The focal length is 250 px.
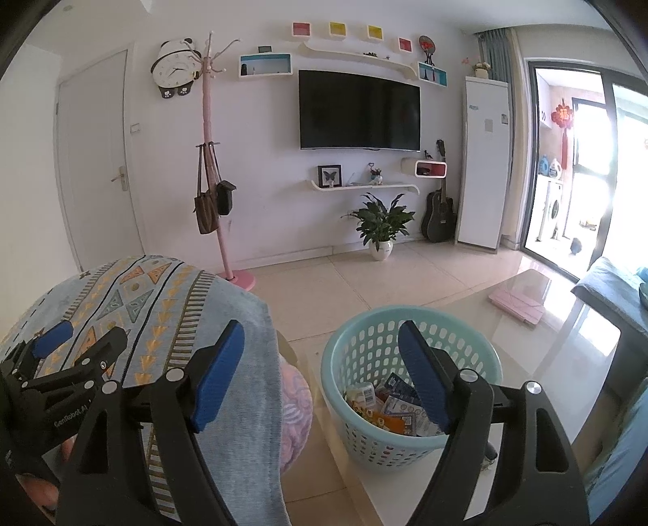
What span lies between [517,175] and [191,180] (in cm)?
286.8

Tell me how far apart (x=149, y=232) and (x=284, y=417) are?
1.934 meters

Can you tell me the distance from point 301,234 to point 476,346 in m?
1.753

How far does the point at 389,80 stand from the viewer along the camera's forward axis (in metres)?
1.561

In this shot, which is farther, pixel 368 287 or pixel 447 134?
pixel 447 134

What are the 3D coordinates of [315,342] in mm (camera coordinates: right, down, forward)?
(-40, 402, 1226)

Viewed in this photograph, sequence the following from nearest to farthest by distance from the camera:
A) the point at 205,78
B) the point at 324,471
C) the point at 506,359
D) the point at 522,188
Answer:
the point at 324,471
the point at 506,359
the point at 205,78
the point at 522,188

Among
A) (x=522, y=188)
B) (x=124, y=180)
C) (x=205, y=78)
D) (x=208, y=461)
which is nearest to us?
(x=208, y=461)

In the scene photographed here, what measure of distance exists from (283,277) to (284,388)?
160.9cm

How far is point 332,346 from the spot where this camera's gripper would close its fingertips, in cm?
23.2

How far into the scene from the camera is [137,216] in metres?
1.486

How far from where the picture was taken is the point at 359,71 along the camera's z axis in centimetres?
150.4

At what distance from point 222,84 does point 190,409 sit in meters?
1.904

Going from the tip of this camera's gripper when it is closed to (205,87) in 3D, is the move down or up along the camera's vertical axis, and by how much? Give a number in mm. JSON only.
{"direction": "up", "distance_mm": 1120}

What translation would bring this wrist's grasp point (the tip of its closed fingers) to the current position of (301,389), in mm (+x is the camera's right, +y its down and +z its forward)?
(-25, 106, 125)

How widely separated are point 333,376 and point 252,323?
121mm

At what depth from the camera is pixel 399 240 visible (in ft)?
7.517

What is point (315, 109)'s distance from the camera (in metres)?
1.542

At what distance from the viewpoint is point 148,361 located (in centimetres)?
20.8

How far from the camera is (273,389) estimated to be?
0.210 meters

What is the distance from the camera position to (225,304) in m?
0.311

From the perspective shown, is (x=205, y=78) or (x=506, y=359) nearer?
(x=506, y=359)

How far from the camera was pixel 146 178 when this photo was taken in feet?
4.606

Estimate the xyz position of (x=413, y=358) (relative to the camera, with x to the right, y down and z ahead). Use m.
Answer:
(0.039, 0.041, 0.096)

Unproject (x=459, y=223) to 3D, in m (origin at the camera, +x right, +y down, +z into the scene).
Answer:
(1.351, -0.389, 2.191)

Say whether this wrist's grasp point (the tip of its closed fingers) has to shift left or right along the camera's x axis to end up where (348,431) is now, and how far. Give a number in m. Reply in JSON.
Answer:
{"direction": "right", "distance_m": 0.035}

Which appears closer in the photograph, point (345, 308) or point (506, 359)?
point (506, 359)
